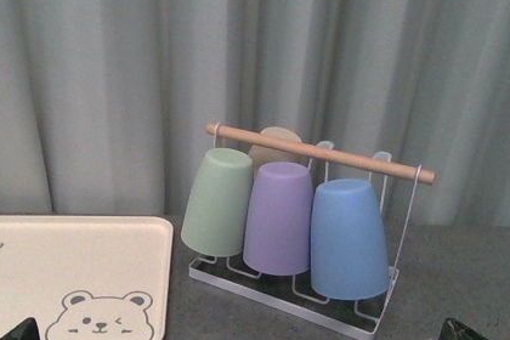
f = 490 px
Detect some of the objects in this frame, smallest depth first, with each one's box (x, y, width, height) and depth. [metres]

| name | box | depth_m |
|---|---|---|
| blue cup | [311, 178, 79, 122] | 0.464 |
| purple cup | [243, 162, 70, 114] | 0.497 |
| green cup | [181, 148, 73, 109] | 0.533 |

